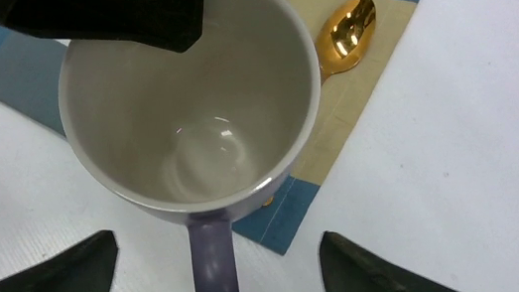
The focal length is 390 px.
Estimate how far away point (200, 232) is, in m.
0.122
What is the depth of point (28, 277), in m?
0.096
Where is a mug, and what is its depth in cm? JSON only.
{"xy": [195, 133], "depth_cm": 20.3}
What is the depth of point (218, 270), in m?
0.119
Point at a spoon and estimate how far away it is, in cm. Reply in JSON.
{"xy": [345, 34], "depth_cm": 31.9}
